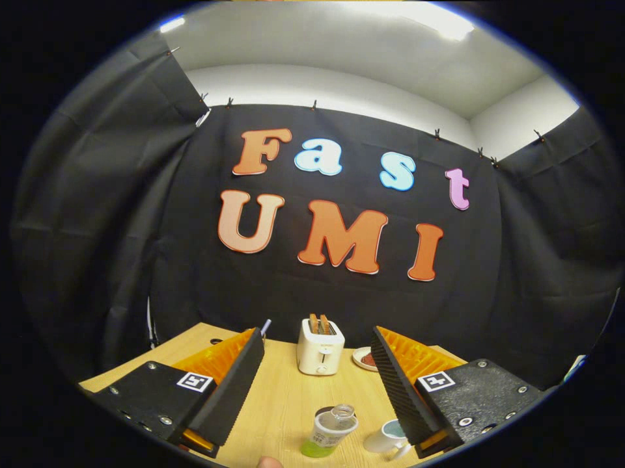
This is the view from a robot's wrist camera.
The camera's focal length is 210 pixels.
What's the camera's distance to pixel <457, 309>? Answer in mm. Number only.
876
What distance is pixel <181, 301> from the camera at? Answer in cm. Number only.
80.1
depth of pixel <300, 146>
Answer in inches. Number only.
40.7
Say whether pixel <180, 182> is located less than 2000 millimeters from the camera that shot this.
Yes
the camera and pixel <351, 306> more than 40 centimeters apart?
Yes
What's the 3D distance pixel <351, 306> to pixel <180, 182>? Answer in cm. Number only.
107.8
